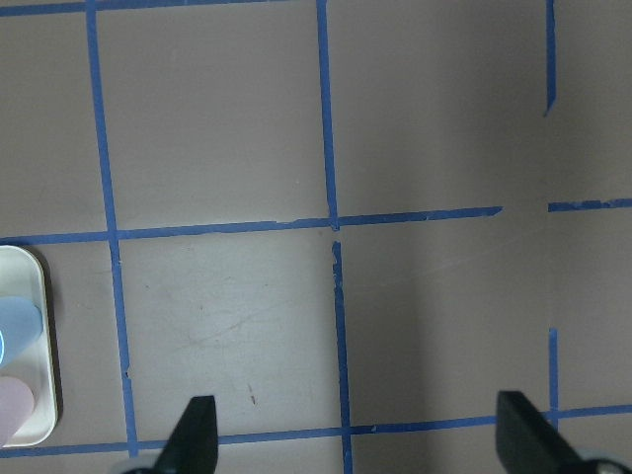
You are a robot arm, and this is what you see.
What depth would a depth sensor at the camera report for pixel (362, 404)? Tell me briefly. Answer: Depth: 0.519 meters.
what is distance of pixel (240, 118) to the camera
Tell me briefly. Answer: Estimated at 0.486 meters.
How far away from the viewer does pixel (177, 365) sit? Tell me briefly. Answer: 0.508 meters or so.
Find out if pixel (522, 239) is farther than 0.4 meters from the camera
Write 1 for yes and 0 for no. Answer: 1
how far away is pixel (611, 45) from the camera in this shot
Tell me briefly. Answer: Around 0.492 meters.
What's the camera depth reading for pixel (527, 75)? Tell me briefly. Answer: The depth is 0.492 meters.
